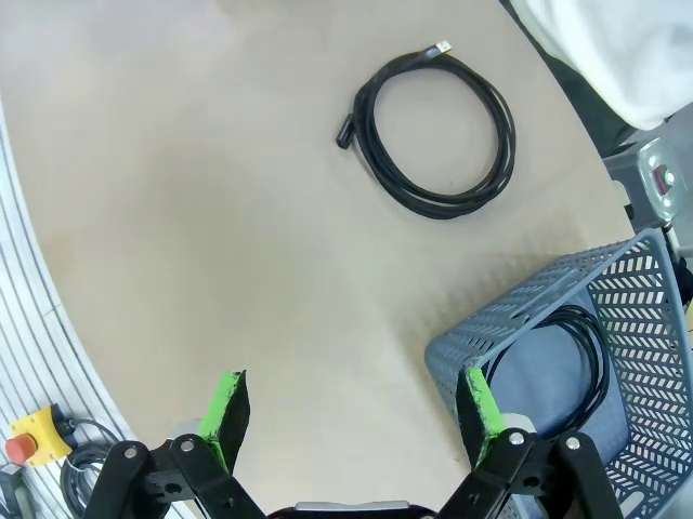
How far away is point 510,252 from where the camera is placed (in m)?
0.37

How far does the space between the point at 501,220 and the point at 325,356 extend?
21.7 centimetres

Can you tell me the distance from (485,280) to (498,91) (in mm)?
208

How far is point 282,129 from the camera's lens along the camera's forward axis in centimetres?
34.8

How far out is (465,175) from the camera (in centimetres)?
36.6

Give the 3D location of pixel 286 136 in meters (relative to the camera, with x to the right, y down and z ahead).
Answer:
(-0.056, -0.122, 0.348)

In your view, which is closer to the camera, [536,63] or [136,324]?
[136,324]

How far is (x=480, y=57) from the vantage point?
376mm

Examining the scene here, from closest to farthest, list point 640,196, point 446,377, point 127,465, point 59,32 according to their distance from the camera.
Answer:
point 127,465, point 446,377, point 59,32, point 640,196

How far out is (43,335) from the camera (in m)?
0.33

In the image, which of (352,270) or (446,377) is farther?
(352,270)

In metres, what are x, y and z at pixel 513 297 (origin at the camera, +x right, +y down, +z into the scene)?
(0.149, 0.027, 0.328)

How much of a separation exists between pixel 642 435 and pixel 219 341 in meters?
0.51

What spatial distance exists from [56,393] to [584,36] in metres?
0.71

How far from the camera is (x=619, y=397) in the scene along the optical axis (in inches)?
14.89

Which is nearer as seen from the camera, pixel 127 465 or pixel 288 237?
pixel 127 465

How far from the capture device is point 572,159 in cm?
38.4

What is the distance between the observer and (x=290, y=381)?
33.9 cm

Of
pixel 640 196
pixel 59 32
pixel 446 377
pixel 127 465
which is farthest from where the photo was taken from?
pixel 640 196

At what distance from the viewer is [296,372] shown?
340 millimetres

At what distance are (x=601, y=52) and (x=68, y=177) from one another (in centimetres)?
58.9

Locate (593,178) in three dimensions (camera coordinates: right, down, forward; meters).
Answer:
(0.289, -0.104, 0.387)

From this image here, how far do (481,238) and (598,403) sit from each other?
23.6 centimetres
